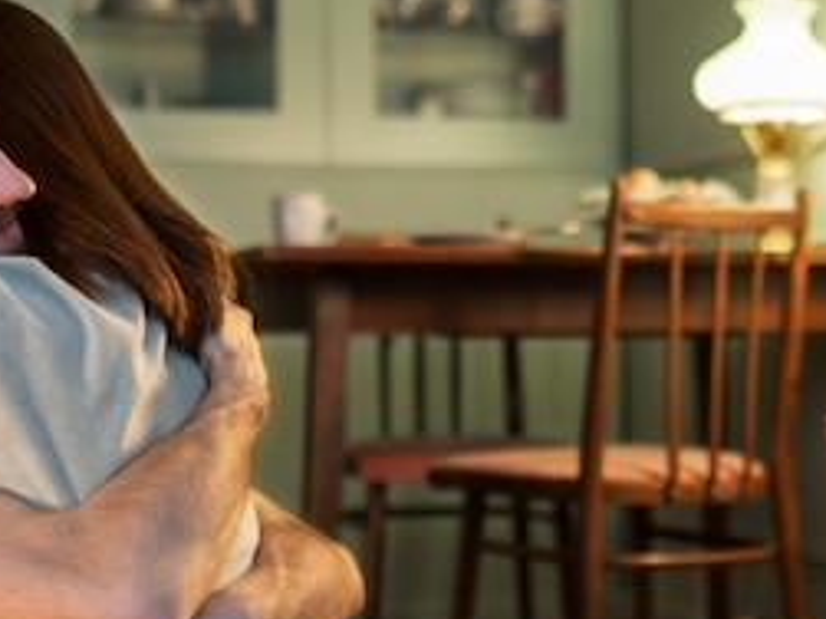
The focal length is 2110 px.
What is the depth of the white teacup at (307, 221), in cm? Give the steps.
Edge pixels: (271, 219), (334, 219)
Real size ~ 10.4 cm
Size in pixels = 334 - 271 = 63 px
Distance from the camera = focal length * real size / size in pixels = 2110 * 10.4 / 63 = 348.3 cm
